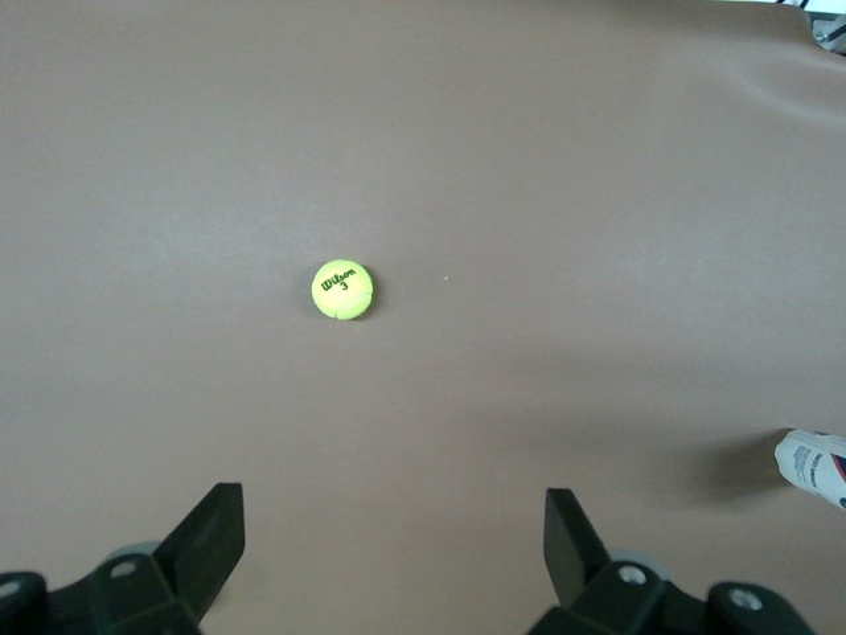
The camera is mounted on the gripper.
finger-to-yellow-green tennis ball at (341, 287) gap (cm) ... 41.9
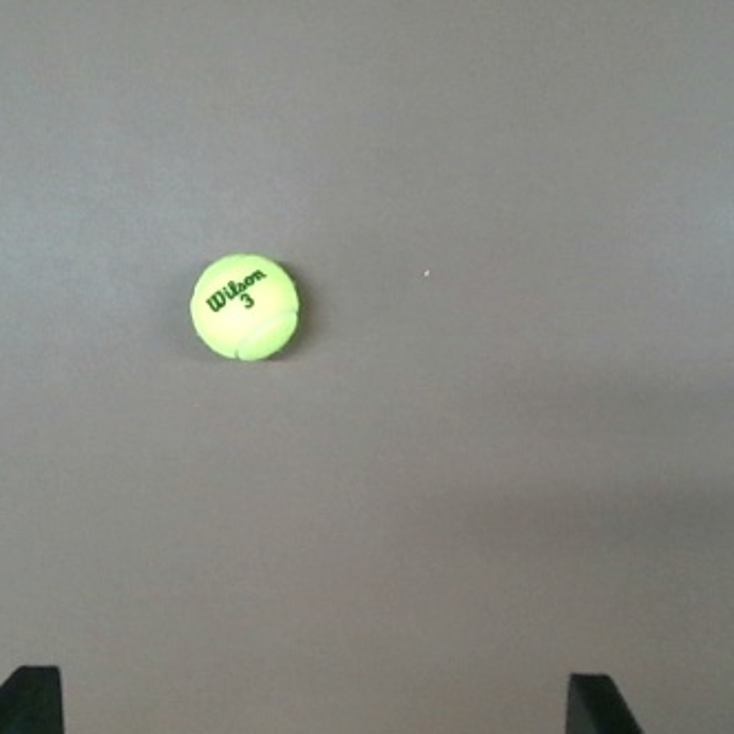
finger-to-yellow-green tennis ball at (246, 299) gap (cm) ... 39.0
